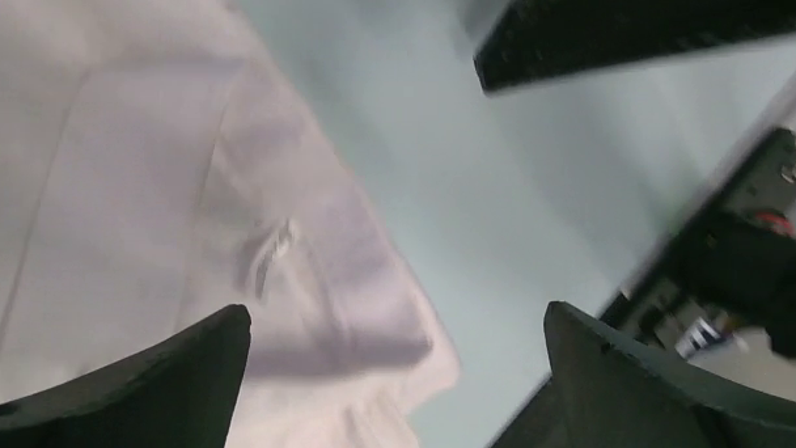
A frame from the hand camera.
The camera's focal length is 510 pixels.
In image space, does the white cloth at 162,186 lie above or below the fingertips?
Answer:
Above
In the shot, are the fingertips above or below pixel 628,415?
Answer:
Above
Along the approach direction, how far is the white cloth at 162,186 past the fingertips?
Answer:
About 7.0 centimetres
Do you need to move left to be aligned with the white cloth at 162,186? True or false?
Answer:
True
